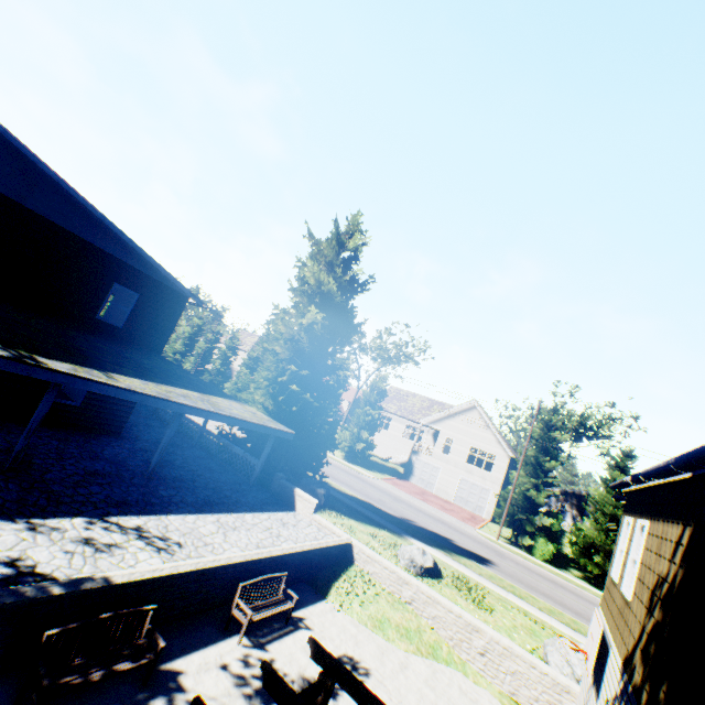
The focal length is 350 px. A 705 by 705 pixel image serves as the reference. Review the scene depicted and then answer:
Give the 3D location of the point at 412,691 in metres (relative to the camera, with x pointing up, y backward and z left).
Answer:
(-8.54, -8.89, -1.51)

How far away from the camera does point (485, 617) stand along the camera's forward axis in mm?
13031

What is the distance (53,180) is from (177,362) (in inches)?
2084

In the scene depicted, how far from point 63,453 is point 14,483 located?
3083 millimetres

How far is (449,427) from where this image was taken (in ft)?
132

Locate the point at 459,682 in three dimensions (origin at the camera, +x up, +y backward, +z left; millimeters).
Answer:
(-9396, -10039, -3059)

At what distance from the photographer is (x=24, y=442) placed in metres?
9.47

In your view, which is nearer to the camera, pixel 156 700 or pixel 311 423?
pixel 156 700

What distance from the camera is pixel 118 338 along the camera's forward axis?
48.5 ft

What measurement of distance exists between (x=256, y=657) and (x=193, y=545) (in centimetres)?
306

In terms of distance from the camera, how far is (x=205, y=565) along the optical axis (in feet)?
26.9

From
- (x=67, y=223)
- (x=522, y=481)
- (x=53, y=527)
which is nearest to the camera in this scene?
(x=53, y=527)

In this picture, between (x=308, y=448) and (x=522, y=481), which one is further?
(x=522, y=481)

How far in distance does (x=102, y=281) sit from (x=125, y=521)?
9.45m

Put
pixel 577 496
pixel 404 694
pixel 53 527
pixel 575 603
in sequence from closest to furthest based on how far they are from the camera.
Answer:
pixel 53 527 < pixel 404 694 < pixel 575 603 < pixel 577 496

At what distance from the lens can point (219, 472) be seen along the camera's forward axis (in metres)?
16.7

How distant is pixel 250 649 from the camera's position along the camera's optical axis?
8078mm

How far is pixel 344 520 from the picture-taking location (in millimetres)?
17203

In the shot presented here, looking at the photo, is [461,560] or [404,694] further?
[461,560]

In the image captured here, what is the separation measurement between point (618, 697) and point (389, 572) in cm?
787

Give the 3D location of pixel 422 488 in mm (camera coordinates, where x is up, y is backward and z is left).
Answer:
(-15076, -39062, -7751)

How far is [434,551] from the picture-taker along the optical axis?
58.8ft

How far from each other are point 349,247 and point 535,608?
19.1m
